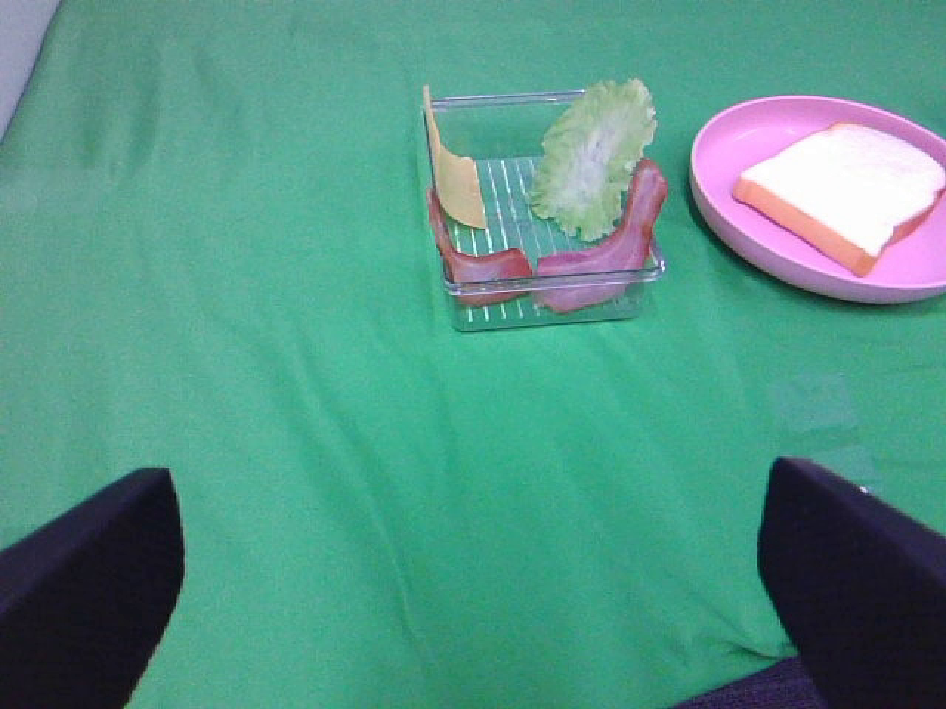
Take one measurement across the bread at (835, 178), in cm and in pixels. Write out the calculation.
Real size ≈ 10.3 cm
Endpoints: (787, 148), (914, 228)
Apparent size = sqrt((914 - 787)^2 + (228 - 148)^2) = 150 px
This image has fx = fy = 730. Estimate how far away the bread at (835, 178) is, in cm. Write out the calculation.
Depth = focal length * real size / apparent size = 730 * 10.3 / 150 = 50.1 cm
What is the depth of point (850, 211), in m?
0.502
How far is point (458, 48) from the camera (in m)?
0.680
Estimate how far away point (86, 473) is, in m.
0.396
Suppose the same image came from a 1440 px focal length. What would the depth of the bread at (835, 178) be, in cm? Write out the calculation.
Depth = focal length * real size / apparent size = 1440 * 10.3 / 150 = 98.9 cm
